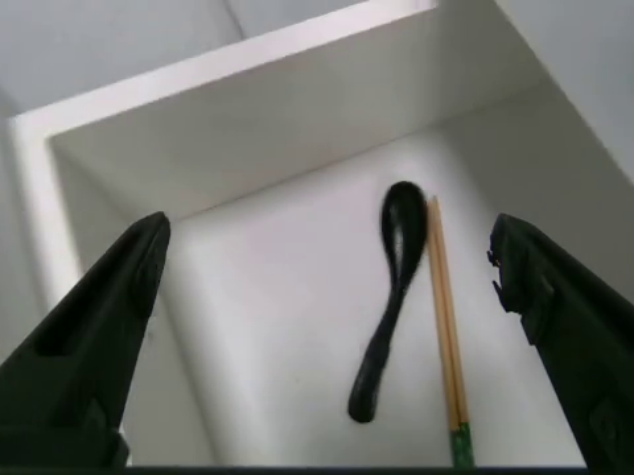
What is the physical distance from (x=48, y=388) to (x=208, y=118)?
19.1 centimetres

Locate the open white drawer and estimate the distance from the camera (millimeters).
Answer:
[226,91], 222 millimeters

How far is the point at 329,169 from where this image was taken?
33.8cm

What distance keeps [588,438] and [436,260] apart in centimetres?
23.1

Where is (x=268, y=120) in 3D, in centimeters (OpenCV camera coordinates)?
(-2.9, -7.0, 25.8)

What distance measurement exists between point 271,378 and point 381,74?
209 mm

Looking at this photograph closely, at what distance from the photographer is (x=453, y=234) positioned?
31.9 centimetres

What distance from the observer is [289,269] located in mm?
319

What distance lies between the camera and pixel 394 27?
22.3cm

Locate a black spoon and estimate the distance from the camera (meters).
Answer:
(392,310), 0.303 meters

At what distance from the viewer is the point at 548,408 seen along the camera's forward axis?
28.2cm

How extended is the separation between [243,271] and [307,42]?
6.59 inches

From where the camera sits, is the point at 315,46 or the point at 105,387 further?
the point at 315,46

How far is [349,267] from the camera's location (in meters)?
0.318

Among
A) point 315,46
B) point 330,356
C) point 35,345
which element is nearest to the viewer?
point 35,345

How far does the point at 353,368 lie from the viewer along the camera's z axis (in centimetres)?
29.8

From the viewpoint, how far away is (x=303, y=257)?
0.321 metres

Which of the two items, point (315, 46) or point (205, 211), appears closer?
point (315, 46)

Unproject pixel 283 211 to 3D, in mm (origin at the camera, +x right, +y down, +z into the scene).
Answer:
(-26, -20, 330)
